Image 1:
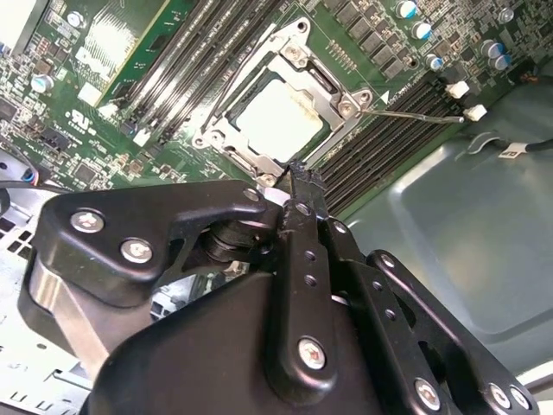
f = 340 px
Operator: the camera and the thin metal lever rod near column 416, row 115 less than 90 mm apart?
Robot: no
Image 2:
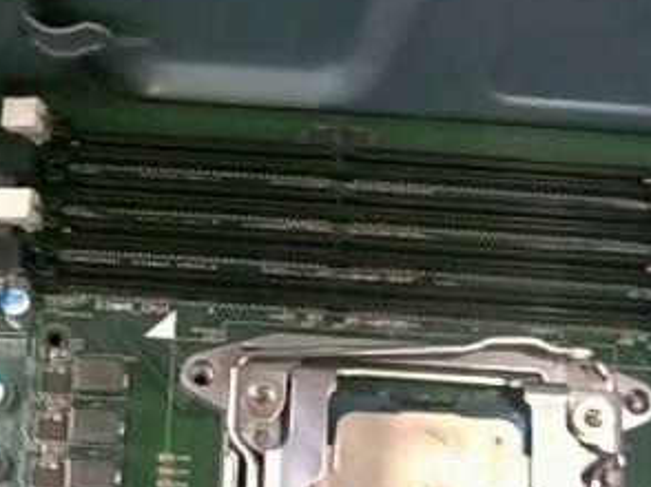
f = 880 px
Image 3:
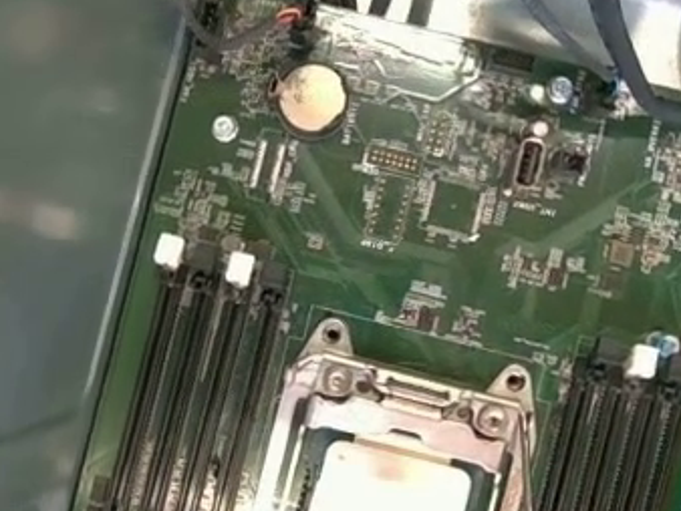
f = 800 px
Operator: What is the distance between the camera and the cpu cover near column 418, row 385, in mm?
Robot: 232 mm
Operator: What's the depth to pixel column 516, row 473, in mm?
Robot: 233 mm
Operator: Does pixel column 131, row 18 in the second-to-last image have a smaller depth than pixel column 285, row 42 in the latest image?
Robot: yes
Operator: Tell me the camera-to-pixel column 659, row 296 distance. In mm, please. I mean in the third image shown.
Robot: 237 mm
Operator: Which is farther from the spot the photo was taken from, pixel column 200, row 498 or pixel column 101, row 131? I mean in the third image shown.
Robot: pixel column 200, row 498
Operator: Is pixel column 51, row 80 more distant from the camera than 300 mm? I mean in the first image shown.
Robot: no
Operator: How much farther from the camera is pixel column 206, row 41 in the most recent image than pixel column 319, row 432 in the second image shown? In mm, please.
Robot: 43 mm
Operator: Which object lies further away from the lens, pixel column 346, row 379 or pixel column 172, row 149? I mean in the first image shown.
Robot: pixel column 172, row 149
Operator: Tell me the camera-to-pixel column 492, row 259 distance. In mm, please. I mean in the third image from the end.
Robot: 163 mm
